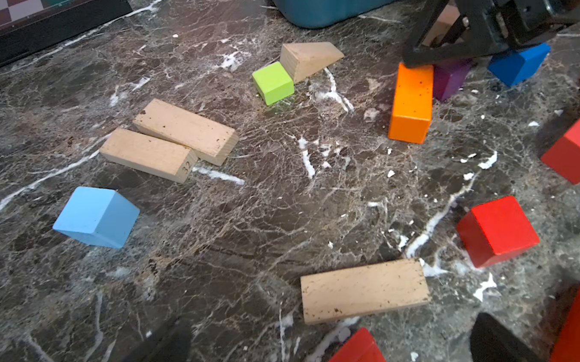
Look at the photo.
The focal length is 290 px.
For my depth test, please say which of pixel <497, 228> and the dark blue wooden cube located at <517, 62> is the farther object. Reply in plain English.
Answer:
The dark blue wooden cube located at <517, 62> sits farther back.
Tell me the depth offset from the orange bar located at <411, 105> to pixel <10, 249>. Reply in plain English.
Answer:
Pixel <10, 249> is 1.3 in farther back.
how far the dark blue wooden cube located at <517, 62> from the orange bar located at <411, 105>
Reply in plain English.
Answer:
About 4.3 in, straight-line.
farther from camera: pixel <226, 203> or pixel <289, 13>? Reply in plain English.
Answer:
My answer is pixel <289, 13>.
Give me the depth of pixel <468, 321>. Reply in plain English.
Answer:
It's about 6.5 in away.
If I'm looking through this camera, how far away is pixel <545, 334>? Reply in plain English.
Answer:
Around 6.1 in.
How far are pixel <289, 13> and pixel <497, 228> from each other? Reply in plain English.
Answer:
About 10.8 in apart.
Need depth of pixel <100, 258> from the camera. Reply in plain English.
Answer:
9.0 in from the camera.
